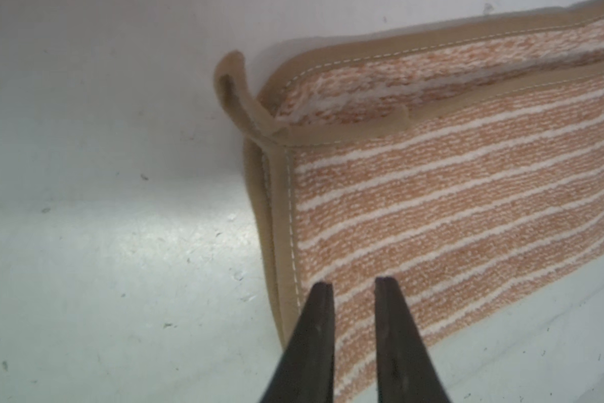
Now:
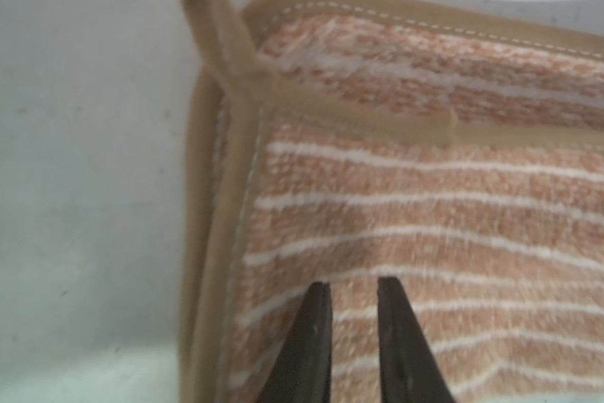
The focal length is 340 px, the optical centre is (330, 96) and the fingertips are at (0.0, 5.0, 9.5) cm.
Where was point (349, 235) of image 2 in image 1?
[368, 213]
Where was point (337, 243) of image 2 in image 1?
[362, 221]
